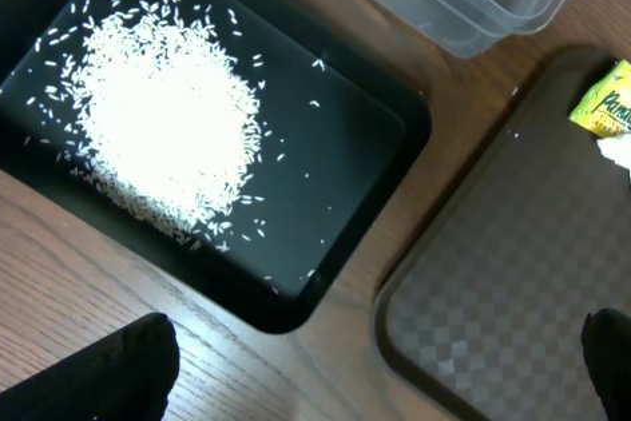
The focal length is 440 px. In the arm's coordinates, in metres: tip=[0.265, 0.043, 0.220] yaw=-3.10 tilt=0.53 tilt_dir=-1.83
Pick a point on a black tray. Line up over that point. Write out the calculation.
Black tray: at (352, 141)
Spot straight below the gripper: (324, 240)
Error right in the image ≈ 0.020 m
Error up in the image ≈ 0.074 m
Image right, in the arm's axes = (cos(yaw), sin(yaw)) = (cos(-3.10), sin(-3.10)) = (-0.999, -0.042)
Image up, in the arm's axes = (-sin(yaw), cos(yaw)) = (0.042, -0.999)
Move = error right × image right + error up × image up = 0.020 × (-0.999, -0.042) + 0.074 × (0.042, -0.999) = (-0.017, -0.075) m
Goal = tip + move = (0.265, 0.043) + (-0.017, -0.075) = (0.248, -0.032) m
Distance to move = √((-0.017)² + (-0.075)²) = 0.077 m
Lined up already (within 0.02 m)? 0.077 ≥ 0.02, so no
